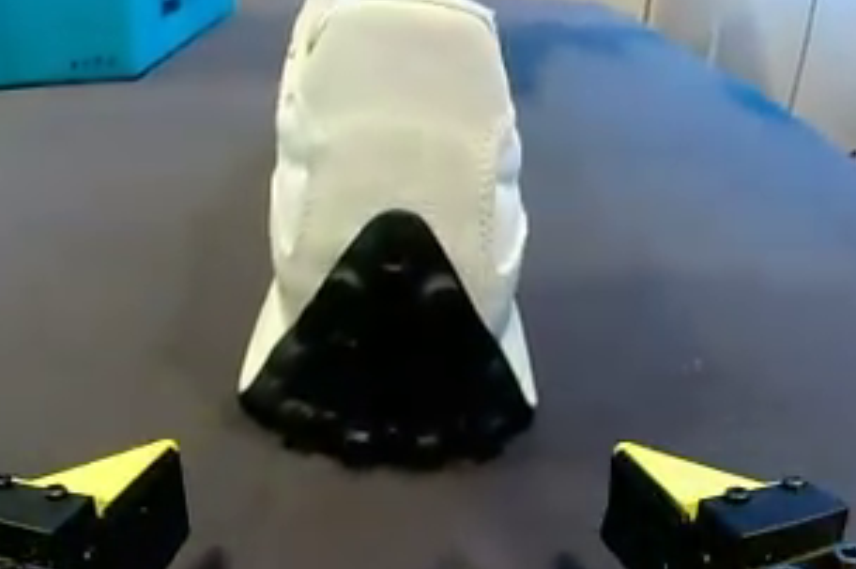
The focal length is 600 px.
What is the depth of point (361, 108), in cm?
12.9
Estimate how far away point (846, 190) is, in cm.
35.7
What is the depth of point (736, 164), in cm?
37.7
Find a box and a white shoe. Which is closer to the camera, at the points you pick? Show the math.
Box: pixel (88, 4), depth ≈ 45.3 cm
White shoe: pixel (389, 347), depth ≈ 14.4 cm
Comparison: 14.4 < 45.3
Closer to the camera: white shoe
